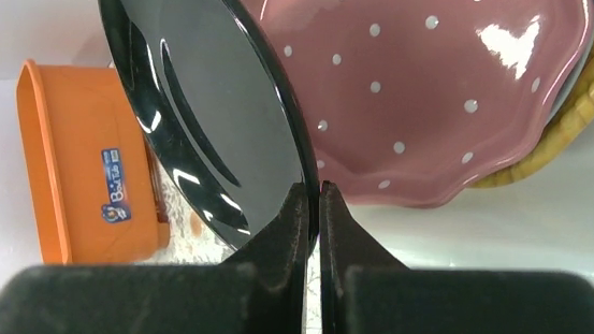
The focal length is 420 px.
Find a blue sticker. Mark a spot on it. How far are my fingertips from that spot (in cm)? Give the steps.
Where the fingertips would meet: pixel (316, 192), depth ≈ 14.9 cm
Blue sticker: pixel (116, 211), depth ≈ 67.5 cm
Ahead = object depth − fingertip depth = 67.5 − 14.9 = 52.6 cm
Right of the fingertips ≈ -32.7 cm
Down from the fingertips ≈ 9.8 cm
Distance = √(ahead² + right² + down²) = √(52.6² + (-32.7)² + 9.8²) = 62.7 cm
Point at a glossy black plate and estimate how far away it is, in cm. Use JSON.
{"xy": [204, 78], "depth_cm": 18.8}
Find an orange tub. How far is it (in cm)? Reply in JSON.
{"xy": [85, 148], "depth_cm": 65.6}
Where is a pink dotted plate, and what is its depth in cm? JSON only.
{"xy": [421, 3], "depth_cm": 20.4}
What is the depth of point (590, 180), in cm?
23.9
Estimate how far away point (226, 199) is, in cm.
21.3
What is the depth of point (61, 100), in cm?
64.5
